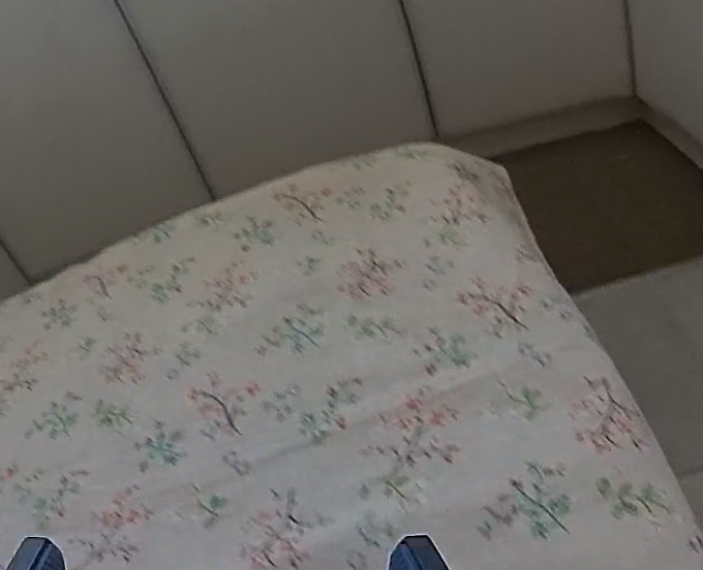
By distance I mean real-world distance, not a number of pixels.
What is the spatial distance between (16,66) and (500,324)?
0.86 meters

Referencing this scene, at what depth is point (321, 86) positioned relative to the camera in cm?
100.4

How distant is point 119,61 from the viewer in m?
0.91

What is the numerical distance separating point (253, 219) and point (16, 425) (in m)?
0.28

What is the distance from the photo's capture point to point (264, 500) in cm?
36.0

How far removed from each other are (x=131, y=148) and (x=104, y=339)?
1.928ft

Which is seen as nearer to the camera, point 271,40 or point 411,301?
point 411,301

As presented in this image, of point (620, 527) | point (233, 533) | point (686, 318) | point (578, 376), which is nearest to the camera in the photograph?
point (620, 527)

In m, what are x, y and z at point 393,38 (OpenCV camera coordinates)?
(0.079, -0.398, 0.973)

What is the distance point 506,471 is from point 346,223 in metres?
0.27

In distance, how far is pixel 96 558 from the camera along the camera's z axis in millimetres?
349

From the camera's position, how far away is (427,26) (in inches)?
38.11

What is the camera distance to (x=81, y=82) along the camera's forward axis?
915 millimetres

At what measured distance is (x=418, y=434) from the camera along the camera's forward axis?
37.0 centimetres

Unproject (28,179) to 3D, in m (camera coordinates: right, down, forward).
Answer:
(-0.548, -0.201, 0.993)

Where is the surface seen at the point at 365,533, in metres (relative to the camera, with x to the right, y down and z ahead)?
(0.010, 0.132, 0.324)

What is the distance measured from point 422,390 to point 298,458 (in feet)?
0.29

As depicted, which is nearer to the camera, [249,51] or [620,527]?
[620,527]

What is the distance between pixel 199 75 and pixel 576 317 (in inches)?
29.36

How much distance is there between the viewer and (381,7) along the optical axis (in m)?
0.94

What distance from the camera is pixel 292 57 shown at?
0.96 m

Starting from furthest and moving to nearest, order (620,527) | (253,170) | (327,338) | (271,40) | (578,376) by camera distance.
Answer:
1. (253,170)
2. (271,40)
3. (327,338)
4. (578,376)
5. (620,527)

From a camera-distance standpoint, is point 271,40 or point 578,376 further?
point 271,40
